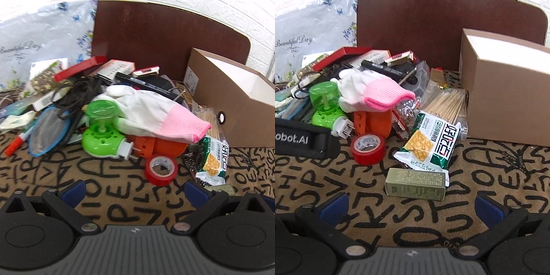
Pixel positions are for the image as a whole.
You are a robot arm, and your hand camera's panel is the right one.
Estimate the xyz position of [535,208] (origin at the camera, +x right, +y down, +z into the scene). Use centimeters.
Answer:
(14.2, 7.8, 17.6)

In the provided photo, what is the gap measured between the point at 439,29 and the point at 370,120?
30.5cm

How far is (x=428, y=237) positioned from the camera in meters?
0.156

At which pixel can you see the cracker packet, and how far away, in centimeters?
[430, 146], 21.4 centimeters

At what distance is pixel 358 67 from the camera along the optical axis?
0.352m

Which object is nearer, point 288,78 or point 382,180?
point 382,180

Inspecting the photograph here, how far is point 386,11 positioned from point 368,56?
5.53 inches

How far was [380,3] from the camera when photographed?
0.388 m

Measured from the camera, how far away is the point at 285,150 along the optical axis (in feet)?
0.303

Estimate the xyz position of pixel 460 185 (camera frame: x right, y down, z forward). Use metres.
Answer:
(0.054, 0.054, 0.208)

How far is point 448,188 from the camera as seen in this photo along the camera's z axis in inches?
8.05

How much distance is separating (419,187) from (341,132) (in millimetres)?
150

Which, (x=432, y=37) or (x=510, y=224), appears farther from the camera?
(x=432, y=37)

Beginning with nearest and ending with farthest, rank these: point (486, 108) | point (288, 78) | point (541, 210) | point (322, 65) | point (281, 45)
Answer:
point (541, 210), point (486, 108), point (322, 65), point (281, 45), point (288, 78)

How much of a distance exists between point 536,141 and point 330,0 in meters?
0.571

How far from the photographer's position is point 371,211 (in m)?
0.180

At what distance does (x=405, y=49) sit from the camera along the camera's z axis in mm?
454

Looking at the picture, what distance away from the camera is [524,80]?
19.3 centimetres

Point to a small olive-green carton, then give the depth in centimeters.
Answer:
[416, 185], 18.4 centimeters
